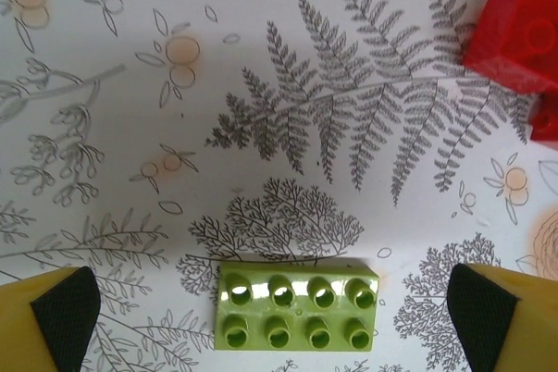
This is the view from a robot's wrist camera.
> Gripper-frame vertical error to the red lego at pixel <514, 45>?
Up: 0.049 meters.
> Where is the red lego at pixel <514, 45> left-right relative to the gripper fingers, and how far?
Right: 0.092 meters.
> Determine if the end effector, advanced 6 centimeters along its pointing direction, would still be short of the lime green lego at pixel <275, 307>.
No.
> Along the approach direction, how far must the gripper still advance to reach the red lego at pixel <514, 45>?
0.070 meters.
